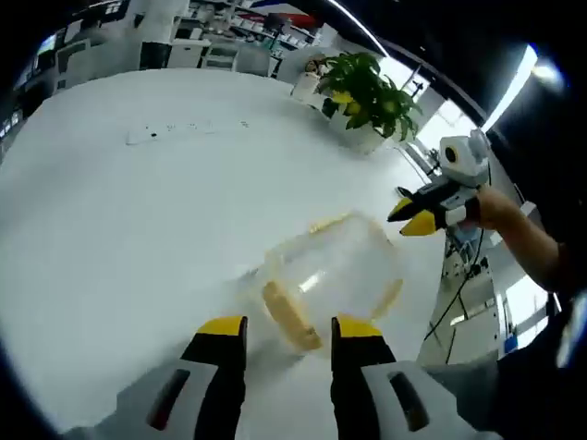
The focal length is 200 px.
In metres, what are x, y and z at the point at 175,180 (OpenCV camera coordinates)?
(-0.166, -0.057, 0.236)

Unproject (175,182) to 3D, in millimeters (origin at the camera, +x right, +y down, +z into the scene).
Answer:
(-165, -54, 235)

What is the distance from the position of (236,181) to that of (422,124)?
19.440ft

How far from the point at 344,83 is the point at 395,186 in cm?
40.3

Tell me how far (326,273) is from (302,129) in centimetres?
44.1

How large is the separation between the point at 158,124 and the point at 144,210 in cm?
22.2

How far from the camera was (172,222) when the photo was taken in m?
0.201

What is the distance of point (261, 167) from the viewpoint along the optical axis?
0.337 meters

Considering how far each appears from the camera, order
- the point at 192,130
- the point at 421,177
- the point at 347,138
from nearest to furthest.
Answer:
the point at 192,130 < the point at 347,138 < the point at 421,177

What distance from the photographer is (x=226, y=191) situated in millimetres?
268

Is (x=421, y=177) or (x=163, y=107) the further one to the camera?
(x=421, y=177)

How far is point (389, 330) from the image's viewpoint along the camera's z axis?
0.252m

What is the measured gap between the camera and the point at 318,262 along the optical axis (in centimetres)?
26.8

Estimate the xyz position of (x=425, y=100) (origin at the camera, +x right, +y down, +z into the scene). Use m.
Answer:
(3.714, -3.408, 3.787)

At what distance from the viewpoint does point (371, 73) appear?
445 millimetres

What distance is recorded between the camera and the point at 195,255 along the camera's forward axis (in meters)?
0.193

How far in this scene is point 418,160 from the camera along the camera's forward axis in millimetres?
2870

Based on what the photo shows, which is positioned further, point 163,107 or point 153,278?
point 163,107

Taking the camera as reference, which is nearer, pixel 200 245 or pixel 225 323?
pixel 225 323

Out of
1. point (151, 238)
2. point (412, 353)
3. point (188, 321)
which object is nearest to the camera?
point (188, 321)

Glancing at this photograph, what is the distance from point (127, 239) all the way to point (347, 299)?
292 mm

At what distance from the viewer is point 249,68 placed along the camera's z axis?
180.4 cm

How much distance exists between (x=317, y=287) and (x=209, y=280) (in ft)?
0.444
